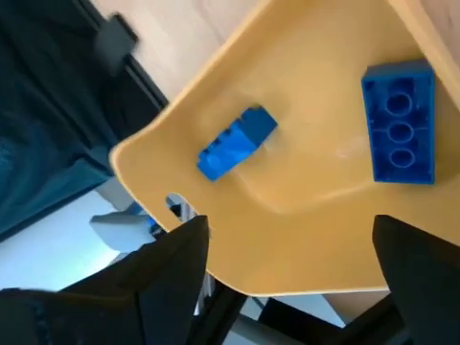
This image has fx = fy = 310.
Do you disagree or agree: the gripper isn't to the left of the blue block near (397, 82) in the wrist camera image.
disagree
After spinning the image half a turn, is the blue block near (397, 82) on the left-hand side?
yes
